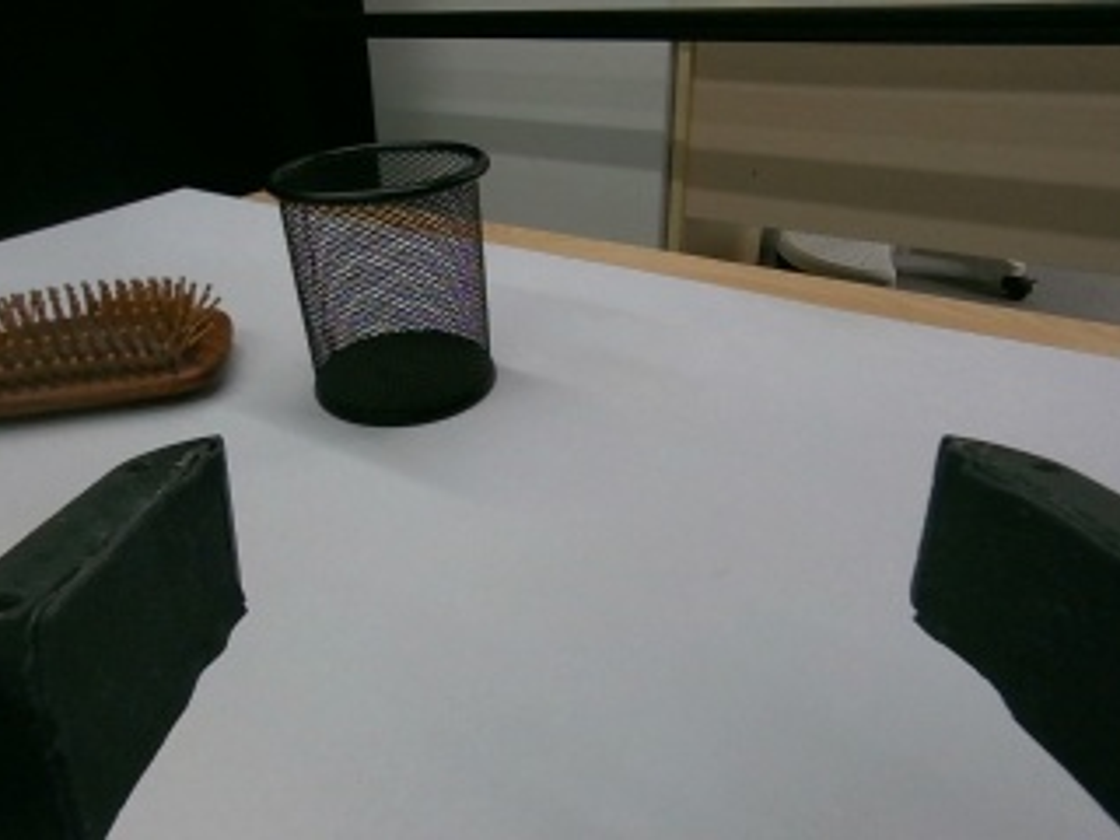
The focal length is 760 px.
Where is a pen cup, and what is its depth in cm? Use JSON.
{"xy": [379, 204], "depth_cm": 27.6}
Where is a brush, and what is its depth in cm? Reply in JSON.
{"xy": [96, 344], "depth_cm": 35.7}
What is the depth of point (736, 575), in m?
0.237
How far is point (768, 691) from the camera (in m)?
0.199
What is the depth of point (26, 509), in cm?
28.2
